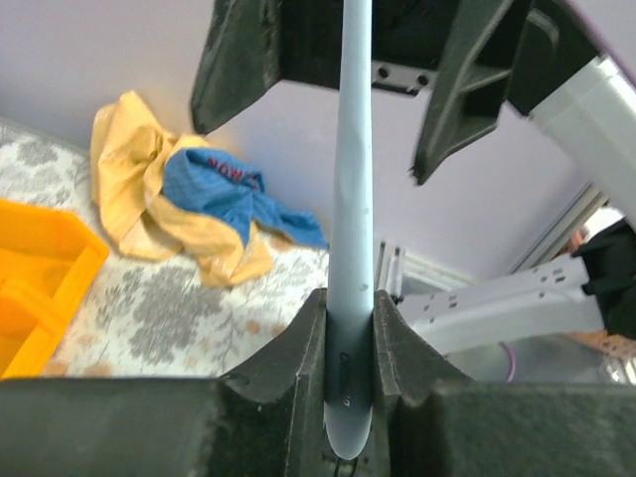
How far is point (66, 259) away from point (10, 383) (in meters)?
0.61

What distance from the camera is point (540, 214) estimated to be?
697mm

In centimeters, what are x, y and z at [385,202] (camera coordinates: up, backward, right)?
(6.4, -75.0, 12.0)

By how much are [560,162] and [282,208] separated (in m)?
0.47

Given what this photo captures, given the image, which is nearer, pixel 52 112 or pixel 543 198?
pixel 543 198

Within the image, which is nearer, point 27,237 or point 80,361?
point 80,361

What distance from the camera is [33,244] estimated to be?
0.56 meters

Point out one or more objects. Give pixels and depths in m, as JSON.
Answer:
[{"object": "handle", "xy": [353, 199], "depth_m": 0.117}]

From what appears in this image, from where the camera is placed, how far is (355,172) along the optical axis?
11.7 cm

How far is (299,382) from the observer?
0.235 ft

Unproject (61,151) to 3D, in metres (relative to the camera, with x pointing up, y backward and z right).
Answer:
(0.139, -0.723, -0.409)

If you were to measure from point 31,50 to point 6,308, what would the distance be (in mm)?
471

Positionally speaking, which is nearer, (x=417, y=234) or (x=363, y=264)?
(x=363, y=264)

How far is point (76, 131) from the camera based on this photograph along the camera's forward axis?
0.79m

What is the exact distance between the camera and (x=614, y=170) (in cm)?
28.1

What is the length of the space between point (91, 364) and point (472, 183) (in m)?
0.59

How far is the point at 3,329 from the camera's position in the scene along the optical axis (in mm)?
476

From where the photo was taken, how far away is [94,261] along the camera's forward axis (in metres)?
0.55
